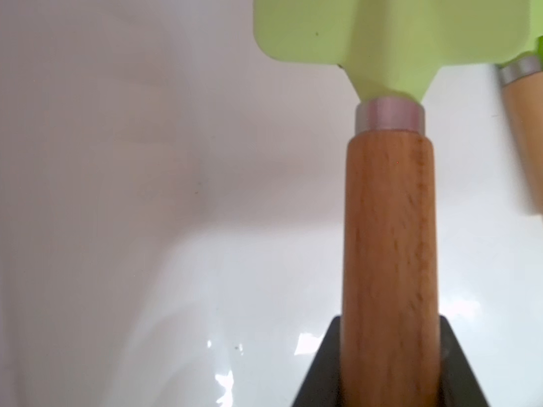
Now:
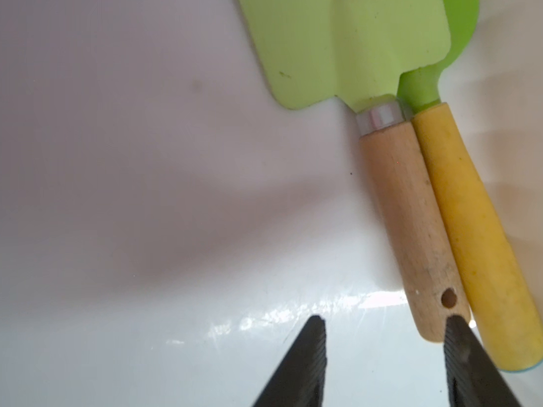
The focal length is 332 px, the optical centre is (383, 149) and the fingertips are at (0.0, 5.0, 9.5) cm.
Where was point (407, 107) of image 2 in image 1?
[542, 61]
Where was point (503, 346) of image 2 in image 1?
out of view
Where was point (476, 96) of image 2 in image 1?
out of view
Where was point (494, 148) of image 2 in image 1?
out of view
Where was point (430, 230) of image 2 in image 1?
out of view
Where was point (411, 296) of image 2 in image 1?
out of view
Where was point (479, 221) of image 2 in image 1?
out of view
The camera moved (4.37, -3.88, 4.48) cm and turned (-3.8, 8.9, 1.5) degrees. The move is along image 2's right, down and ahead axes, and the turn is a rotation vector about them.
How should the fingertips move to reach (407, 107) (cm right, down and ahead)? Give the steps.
Match in image 1: (542, 61)
Lens distortion: small
Without the rotation = (542, 61) rotated by (3.8, -8.9, -1.5) degrees = (482, 40)
Disparity in x = 482 - 407 = 75 px
Pixels from centre = 482 - 383 = 99 px
Depth = (focal length · move right - pixels from centre · move ahead) / disparity = (332 · 4.37 - 99 · 4.48) / 75 = (1450.84 - 443.52) / 75 = 1007.32 / 75 = 13.4 cm
Right of the camera = (x - centre x) · depth / focal length = (407 - 383) · 13.4 / 332 = 1.0 cm
Down from the camera = (y - centre y) · depth / focal length = (107 - 149) · 13.4 / 332 = -1.7 cm
From the fingertips = (right, down, depth) - fingertips = (1.0, -1.7, 13.4) - (0.0, 5.0, 9.5) = (1.0, -6.7, 3.9) cm
Is that point where the fingertips would close? no
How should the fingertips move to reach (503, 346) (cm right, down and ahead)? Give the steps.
Match in image 1: out of view, so can't triangulate
Depth by eye ≈ 12.6 cm
Right of the camera ≈ 4.5 cm
Down from the camera ≈ 7.0 cm
From the fingertips = (right, down, depth) - fingertips = (4.5, 7.0, 12.6) - (0.0, 5.0, 9.5) = (4.5, 2.0, 3.1) cm
Is that point where the fingertips would close? no
